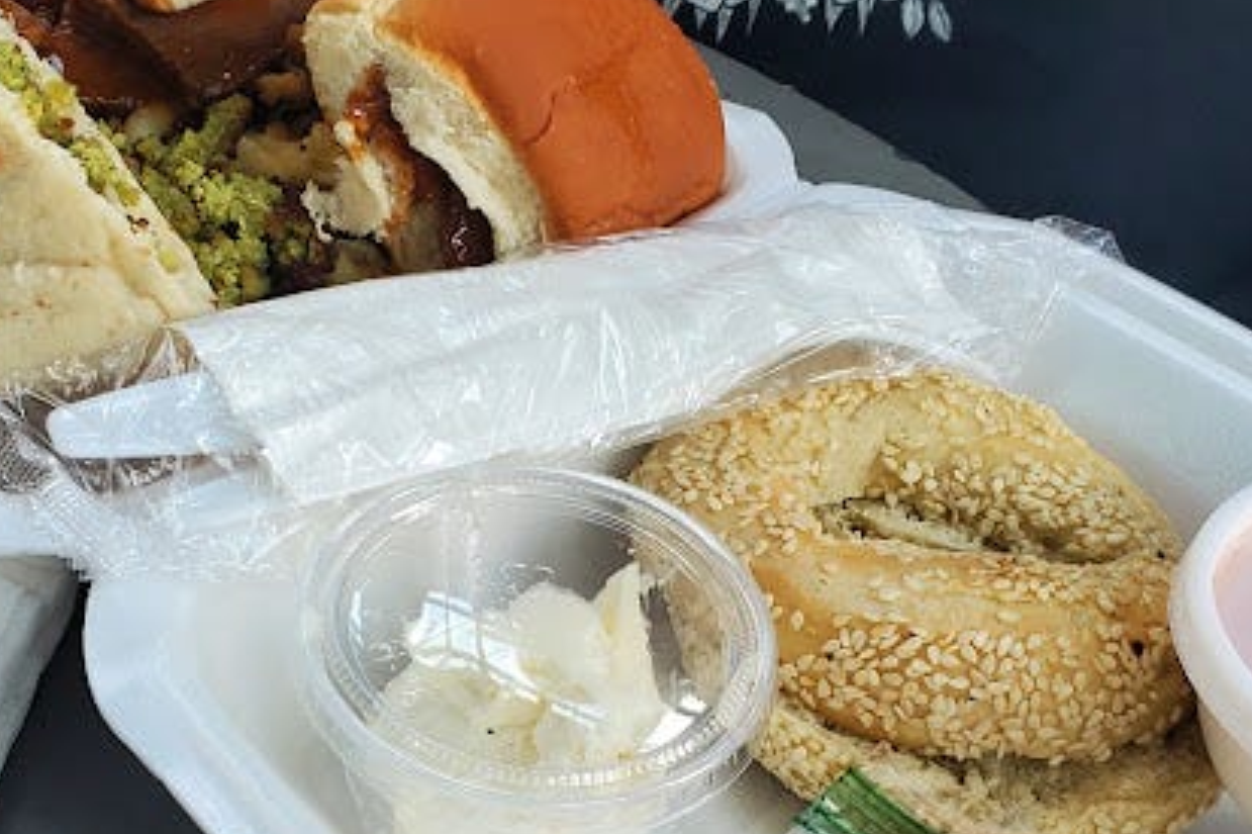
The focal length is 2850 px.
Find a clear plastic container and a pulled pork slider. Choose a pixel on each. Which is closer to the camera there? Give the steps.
Clear plastic container: at (528, 680), depth ≈ 46.3 cm
Pulled pork slider: at (507, 101), depth ≈ 53.4 cm
Compare the depths: 46.3 < 53.4
Answer: clear plastic container
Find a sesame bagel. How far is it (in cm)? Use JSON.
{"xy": [944, 568], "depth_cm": 50.1}
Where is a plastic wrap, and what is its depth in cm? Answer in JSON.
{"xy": [492, 371], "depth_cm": 50.5}
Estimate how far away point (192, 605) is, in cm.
46.7
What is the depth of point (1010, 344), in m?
0.563
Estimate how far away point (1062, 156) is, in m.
0.701
